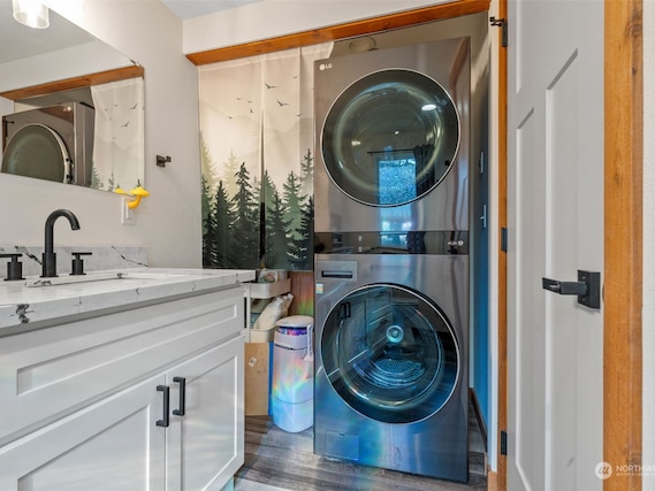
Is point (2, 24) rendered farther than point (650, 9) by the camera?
Yes

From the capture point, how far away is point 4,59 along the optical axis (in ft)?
3.83

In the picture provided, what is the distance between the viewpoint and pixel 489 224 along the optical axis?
1615 millimetres

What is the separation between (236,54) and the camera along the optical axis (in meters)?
2.07

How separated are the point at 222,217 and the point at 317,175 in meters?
0.82

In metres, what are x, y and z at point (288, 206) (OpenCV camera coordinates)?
(-0.24, -0.24, 2.01)

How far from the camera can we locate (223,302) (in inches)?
50.0

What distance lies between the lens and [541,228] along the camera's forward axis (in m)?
0.94

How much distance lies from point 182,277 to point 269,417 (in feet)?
4.31

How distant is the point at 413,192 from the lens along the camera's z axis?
4.98 ft

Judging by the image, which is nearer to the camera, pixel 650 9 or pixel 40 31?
pixel 650 9

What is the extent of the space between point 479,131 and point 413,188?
951mm

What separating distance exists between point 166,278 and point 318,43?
5.36ft

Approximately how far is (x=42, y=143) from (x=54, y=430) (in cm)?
116

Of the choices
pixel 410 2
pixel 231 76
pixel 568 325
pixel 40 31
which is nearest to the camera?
pixel 568 325

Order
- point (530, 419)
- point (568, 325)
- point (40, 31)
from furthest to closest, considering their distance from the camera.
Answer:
point (40, 31), point (530, 419), point (568, 325)

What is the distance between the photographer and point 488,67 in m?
1.71

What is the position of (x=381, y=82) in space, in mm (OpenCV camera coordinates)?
(248, -763, 1558)

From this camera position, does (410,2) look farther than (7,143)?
Yes

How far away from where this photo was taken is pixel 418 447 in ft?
4.96

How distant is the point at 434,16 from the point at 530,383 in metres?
1.80

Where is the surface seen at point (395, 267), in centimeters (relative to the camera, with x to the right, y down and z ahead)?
(31, 10, 152)

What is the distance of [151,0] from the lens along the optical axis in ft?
5.94
